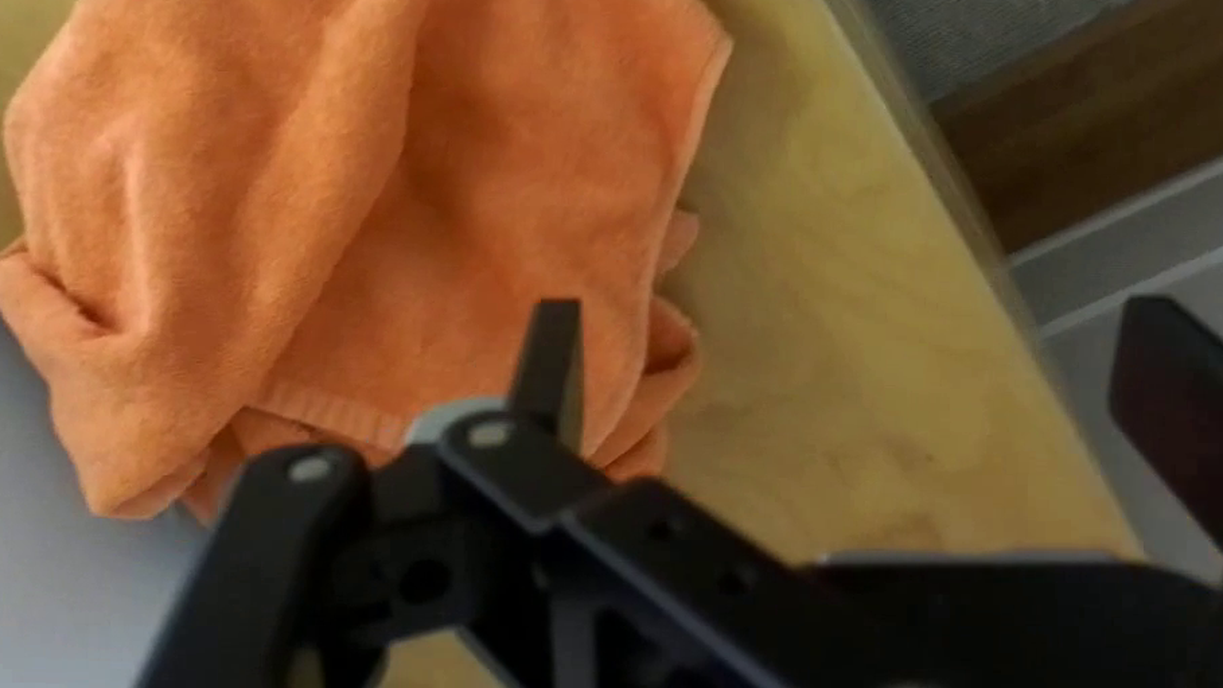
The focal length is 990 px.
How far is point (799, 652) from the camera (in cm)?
7.4
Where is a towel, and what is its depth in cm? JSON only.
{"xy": [353, 135], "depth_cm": 38.2}
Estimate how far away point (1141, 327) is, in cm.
15.1
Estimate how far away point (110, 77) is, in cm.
39.7
